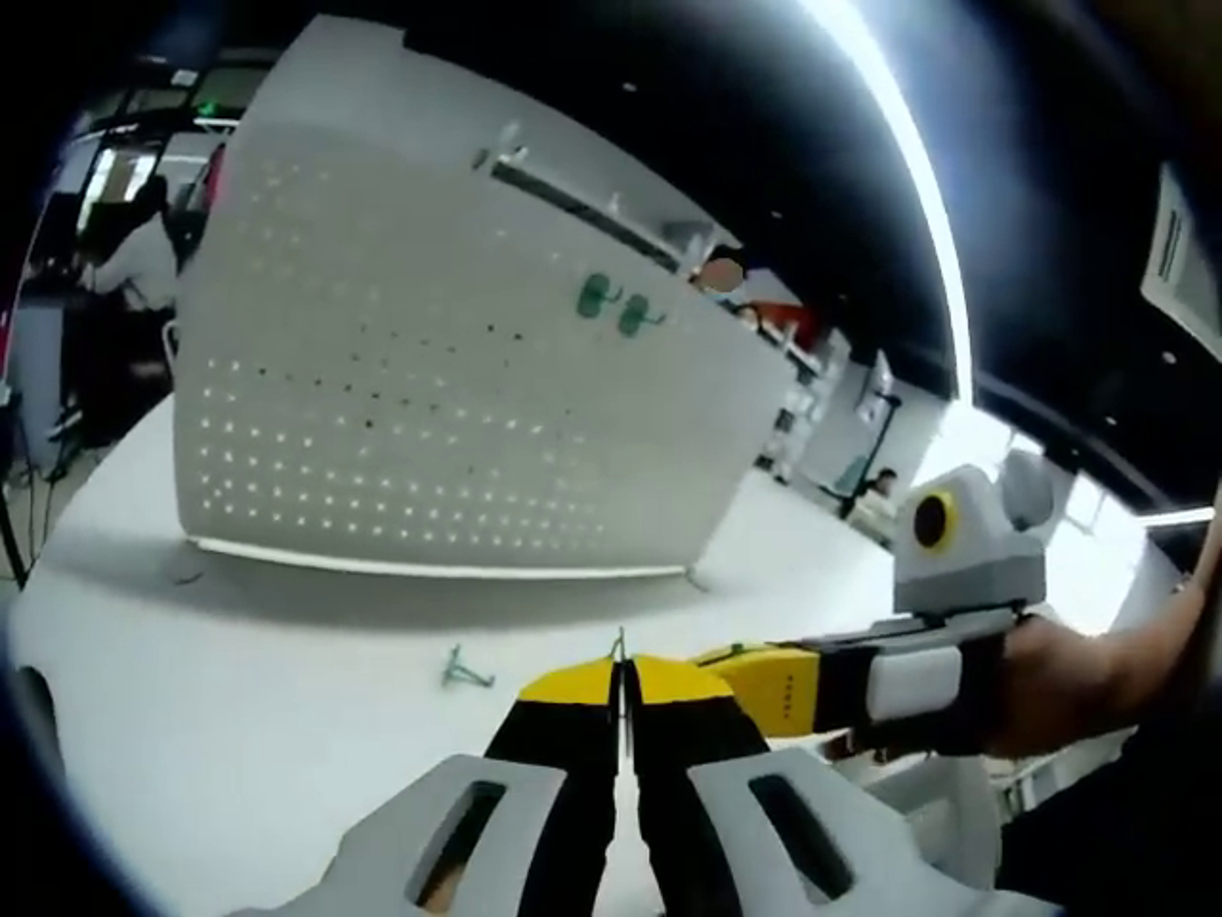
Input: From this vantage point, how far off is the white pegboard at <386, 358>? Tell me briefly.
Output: The white pegboard at <386, 358> sits 0.273 meters from the camera.
